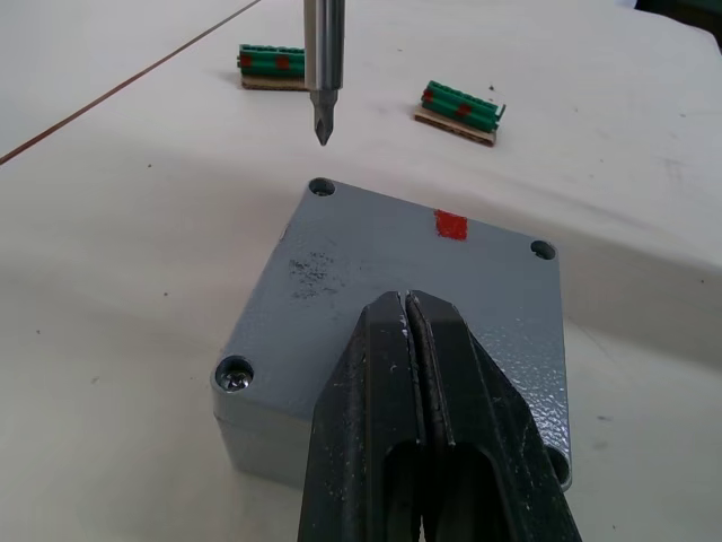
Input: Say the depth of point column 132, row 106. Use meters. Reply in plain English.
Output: Along the camera's viewing axis, point column 132, row 106 is 0.227 m out.
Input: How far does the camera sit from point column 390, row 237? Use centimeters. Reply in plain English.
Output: Relative to the camera, point column 390, row 237 sits at a depth of 12.5 cm.
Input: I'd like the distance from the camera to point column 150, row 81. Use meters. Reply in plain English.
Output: The estimated depth of point column 150, row 81 from the camera is 0.243 m.
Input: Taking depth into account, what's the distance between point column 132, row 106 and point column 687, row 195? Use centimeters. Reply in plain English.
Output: The Euclidean distance from point column 132, row 106 to point column 687, row 195 measures 31.9 cm.
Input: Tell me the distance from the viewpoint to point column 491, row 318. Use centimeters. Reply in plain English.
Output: The z-distance from the camera to point column 491, row 318 is 11.2 cm.
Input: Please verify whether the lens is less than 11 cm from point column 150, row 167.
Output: Nope
